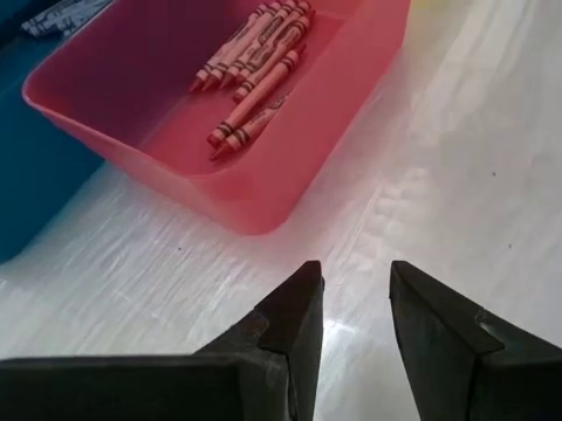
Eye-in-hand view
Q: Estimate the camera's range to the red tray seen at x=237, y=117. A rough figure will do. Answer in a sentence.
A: The red tray seen at x=237, y=117 lies at roughly 9 inches from the camera.
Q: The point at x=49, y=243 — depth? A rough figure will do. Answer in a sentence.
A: Looking through the camera, the point at x=49, y=243 is about 9 inches away.
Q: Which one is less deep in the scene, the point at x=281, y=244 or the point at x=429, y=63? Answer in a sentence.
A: Between the point at x=281, y=244 and the point at x=429, y=63, the one more in the foreground is the point at x=281, y=244.
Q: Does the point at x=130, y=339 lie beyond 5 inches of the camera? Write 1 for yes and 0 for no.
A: 1
